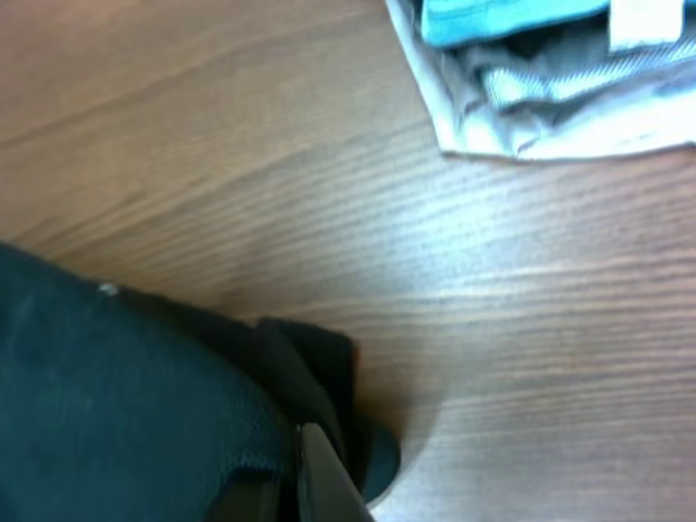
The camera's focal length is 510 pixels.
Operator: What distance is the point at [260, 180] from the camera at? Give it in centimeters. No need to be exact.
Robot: 40cm
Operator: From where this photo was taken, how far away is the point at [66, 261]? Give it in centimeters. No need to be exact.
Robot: 44cm
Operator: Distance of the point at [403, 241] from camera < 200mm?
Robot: No
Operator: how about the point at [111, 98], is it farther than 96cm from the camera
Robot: No
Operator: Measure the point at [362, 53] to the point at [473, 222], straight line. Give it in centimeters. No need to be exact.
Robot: 15cm
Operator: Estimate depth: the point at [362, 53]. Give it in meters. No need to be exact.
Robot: 0.39m
